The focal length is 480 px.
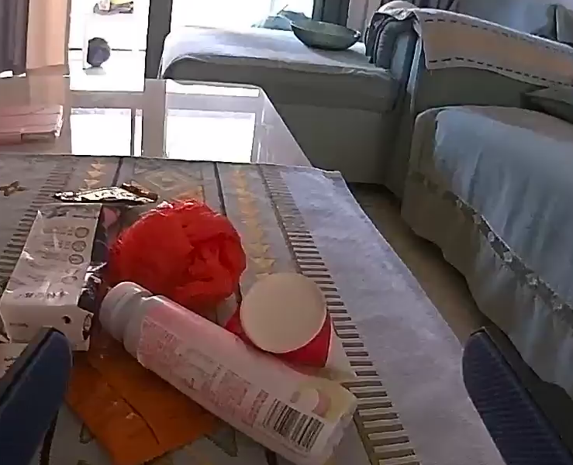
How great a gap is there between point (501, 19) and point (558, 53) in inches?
27.82

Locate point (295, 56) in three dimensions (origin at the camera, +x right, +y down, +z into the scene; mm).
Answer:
(32, -561, 1459)

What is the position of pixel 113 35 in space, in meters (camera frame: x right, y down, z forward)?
(-1.263, -1.432, 3.119)

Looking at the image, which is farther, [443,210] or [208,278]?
[443,210]

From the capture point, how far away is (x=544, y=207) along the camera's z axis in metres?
0.862

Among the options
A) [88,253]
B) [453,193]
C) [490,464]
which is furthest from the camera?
[453,193]

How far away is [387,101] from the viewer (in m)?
1.462

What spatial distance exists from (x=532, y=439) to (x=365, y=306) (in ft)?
1.094

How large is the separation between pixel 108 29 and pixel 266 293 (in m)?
3.438

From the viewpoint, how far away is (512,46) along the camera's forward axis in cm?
128.6

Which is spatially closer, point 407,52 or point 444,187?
point 444,187

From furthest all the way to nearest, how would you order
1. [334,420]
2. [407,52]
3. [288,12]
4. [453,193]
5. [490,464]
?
[288,12] → [407,52] → [453,193] → [490,464] → [334,420]

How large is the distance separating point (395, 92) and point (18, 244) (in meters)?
1.289

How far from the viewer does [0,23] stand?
193.3 centimetres

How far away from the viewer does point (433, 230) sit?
126.5cm

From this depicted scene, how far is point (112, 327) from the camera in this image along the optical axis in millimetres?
294

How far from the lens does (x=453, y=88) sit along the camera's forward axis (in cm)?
127.9

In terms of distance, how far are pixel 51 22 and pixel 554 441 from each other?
99.41 inches

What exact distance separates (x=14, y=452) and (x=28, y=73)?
8.236ft

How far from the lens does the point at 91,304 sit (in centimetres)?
29.1

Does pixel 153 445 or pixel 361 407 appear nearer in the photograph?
pixel 153 445

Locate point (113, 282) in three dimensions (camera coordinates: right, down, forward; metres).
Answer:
(-0.132, 0.039, 0.348)

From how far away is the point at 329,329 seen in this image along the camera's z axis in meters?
0.277
